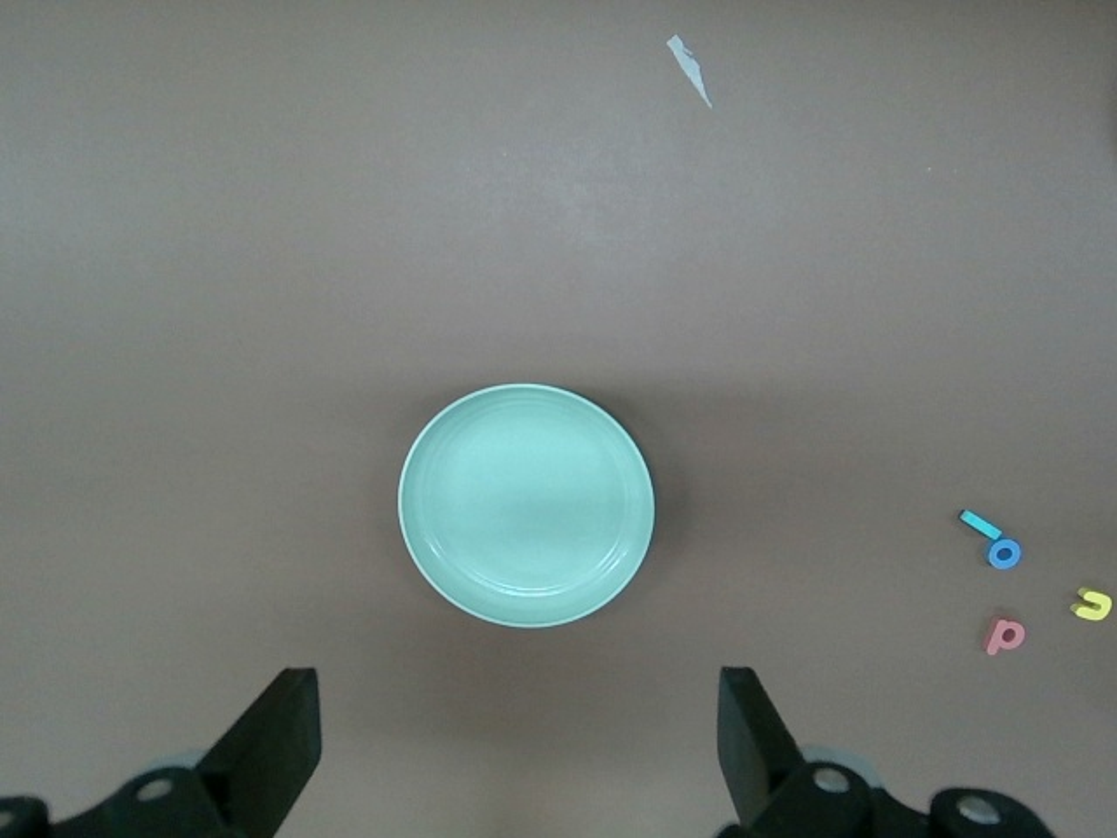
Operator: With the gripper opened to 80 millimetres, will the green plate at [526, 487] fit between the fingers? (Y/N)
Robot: N
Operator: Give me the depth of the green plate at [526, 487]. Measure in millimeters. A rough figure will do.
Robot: 539 millimetres
